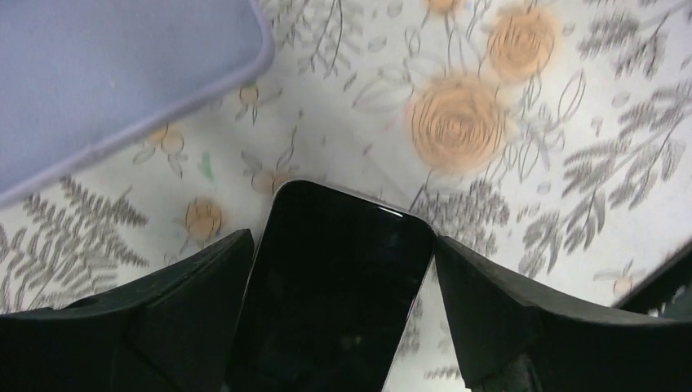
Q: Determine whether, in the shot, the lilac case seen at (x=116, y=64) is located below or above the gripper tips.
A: above
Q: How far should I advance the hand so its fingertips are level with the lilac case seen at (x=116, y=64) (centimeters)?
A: 5.4
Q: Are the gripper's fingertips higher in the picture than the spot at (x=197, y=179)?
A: no
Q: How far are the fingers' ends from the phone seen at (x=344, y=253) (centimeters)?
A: 0.5
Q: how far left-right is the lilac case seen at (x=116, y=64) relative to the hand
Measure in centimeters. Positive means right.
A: -9.4
